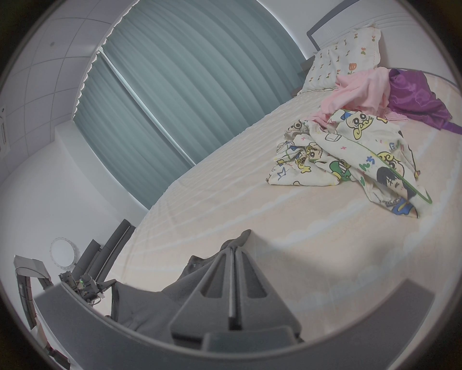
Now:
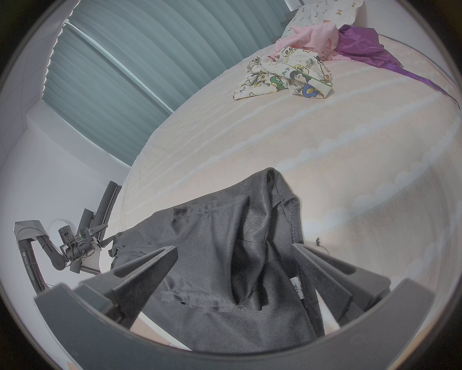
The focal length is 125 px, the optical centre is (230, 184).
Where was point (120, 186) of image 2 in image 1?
[133, 227]
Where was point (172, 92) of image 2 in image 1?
[195, 145]
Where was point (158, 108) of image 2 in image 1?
[180, 159]
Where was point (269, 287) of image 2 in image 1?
out of view
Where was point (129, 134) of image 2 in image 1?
[150, 178]
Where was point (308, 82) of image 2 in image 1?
[411, 199]
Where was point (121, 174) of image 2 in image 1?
[136, 215]
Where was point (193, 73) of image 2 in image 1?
[216, 128]
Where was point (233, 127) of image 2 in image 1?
[272, 252]
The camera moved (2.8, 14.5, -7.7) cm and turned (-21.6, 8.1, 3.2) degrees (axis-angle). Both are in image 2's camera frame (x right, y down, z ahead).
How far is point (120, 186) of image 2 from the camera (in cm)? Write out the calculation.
In image 1: (133, 227)
Lens distortion: too large to triangulate
Depth ≈ 178.4 cm
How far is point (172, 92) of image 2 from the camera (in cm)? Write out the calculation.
In image 1: (195, 145)
Lens distortion: too large to triangulate
Depth ≈ 119.7 cm
